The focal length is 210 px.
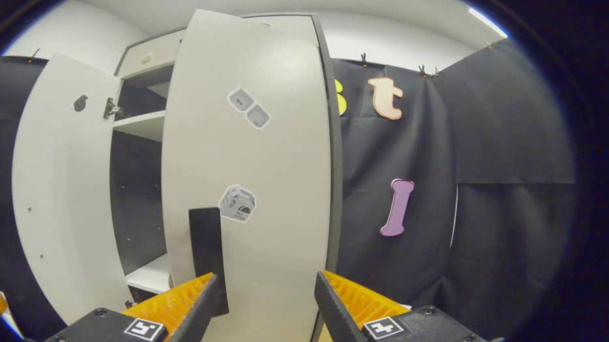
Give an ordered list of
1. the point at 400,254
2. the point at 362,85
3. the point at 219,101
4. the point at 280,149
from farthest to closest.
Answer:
the point at 362,85, the point at 400,254, the point at 280,149, the point at 219,101

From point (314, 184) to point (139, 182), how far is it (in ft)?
1.577

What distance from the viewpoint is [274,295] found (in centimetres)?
28.8

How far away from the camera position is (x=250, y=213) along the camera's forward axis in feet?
0.900

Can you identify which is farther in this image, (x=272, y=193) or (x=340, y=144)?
(x=340, y=144)

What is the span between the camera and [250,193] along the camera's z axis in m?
0.275

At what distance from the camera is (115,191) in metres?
0.334

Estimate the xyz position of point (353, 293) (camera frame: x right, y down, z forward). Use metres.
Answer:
(0.035, 0.082, 0.105)

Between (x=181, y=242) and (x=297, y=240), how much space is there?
0.573 feet

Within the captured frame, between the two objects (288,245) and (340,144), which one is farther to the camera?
(340,144)

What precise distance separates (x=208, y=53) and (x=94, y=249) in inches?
19.05

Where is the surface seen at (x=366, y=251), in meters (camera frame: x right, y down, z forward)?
(0.305, 0.408, 0.881)

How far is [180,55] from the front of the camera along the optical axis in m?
0.221

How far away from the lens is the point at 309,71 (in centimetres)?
34.0

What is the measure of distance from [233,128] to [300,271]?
27.8cm

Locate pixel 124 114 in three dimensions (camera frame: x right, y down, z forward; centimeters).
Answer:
(-42.4, -17.9, 35.1)

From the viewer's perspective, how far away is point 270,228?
0.952 ft

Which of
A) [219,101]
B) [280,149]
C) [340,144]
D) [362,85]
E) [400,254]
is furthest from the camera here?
[362,85]

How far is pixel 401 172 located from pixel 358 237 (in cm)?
39.6

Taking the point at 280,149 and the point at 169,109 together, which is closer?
the point at 169,109

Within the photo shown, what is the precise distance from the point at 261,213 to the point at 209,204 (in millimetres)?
76

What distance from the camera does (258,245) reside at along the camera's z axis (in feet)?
0.917

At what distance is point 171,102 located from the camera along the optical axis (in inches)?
8.50
